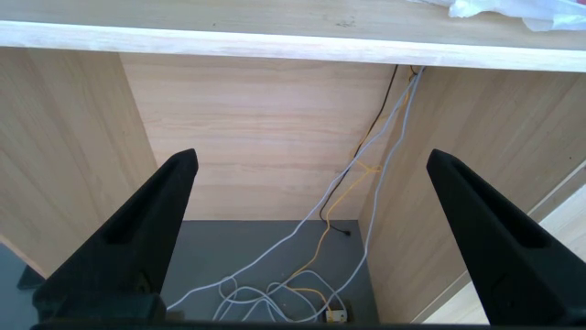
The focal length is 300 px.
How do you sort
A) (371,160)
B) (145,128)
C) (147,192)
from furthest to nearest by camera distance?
(371,160) → (145,128) → (147,192)

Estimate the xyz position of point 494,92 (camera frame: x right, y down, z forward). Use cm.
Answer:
(35.9, -14.5, 52.7)

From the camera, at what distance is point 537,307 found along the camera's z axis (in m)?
0.074

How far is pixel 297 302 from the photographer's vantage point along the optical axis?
1050 mm

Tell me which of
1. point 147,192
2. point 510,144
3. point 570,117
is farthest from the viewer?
point 510,144

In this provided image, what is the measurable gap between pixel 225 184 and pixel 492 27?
3.023 ft

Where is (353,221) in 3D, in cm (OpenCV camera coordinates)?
(26.0, 19.2, 123.9)

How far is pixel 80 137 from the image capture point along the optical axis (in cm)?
59.8

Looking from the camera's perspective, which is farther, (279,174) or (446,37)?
(279,174)

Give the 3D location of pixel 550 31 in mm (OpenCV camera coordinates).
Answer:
(236, -130, 273)

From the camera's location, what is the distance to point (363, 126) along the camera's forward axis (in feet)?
2.957

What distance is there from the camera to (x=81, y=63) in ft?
1.964

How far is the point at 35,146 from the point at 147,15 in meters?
0.390

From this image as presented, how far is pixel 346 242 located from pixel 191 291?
1.928ft

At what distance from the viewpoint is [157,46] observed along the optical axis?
24.7cm

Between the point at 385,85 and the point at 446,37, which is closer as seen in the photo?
the point at 446,37

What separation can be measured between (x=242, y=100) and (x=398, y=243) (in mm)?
606

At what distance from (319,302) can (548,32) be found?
38.44 inches

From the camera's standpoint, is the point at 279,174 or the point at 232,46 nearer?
the point at 232,46

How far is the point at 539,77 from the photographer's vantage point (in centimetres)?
44.2

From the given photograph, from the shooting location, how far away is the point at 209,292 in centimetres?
105.0

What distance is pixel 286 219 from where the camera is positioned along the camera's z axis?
1.230m

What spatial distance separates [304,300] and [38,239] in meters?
0.789
